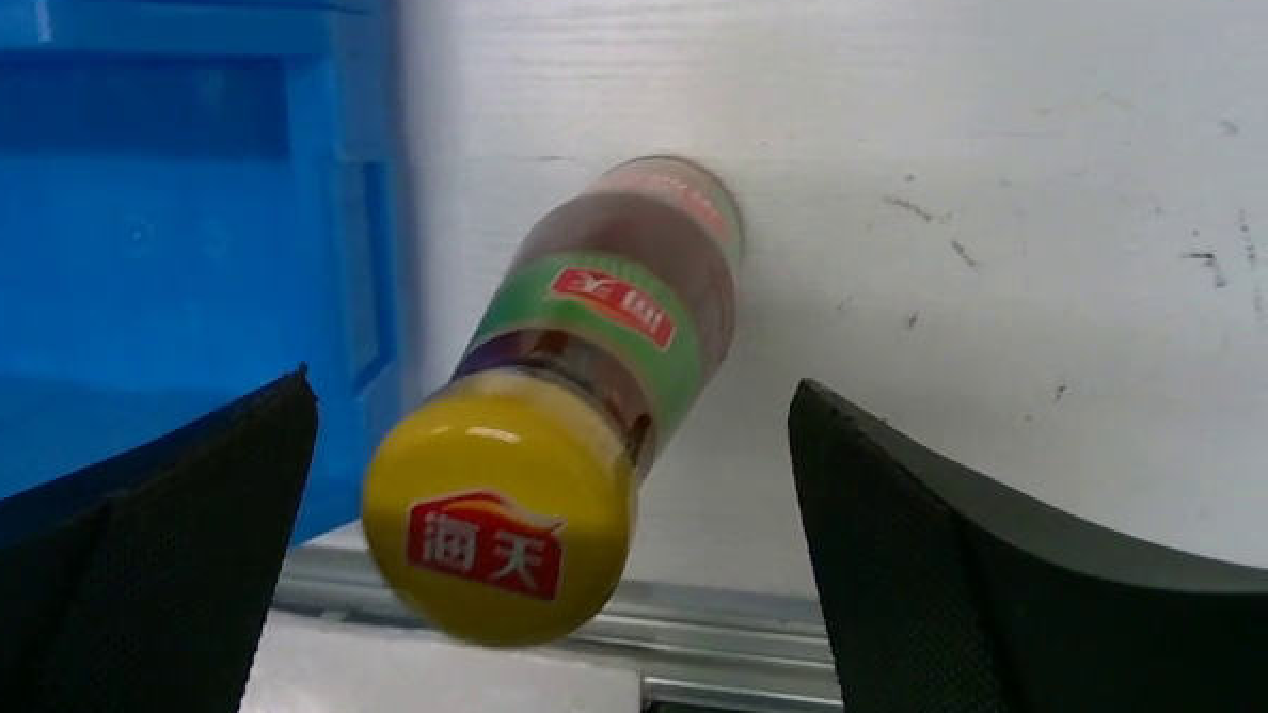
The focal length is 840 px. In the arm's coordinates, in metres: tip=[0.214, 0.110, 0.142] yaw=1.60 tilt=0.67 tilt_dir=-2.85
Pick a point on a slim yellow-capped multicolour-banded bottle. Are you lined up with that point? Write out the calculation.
Slim yellow-capped multicolour-banded bottle: pixel (502, 489)
Spot straight below the gripper: (550, 398)
Offset right in the image ≈ 0.008 m (as if seen from straight overhead; perspective puts the point's pixel left of the landing spot)
Offset up in the image ≈ 0.009 m (as if seen from straight overhead; perspective puts the point's pixel below the landing spot)
Image right, in the arm's axes = (cos(yaw), sin(yaw)) = (cos(1.60), sin(1.60)) = (-0.029, 1.000)
Image up, in the arm's axes = (-sin(yaw), cos(yaw)) = (-1.000, -0.029)
Move = offset right · image right + offset up · image up = 0.008 · (-0.029, 1.000) + 0.009 · (-1.000, -0.029) = (-0.009, 0.008) m
New position = tip + move = (0.214, 0.110) + (-0.009, 0.008) = (0.205, 0.118) m
Distance to move = √((-0.009)² + 0.008²) = 0.012 m
Lined up (within 0.02 m)? 0.012 < 0.02, so yes
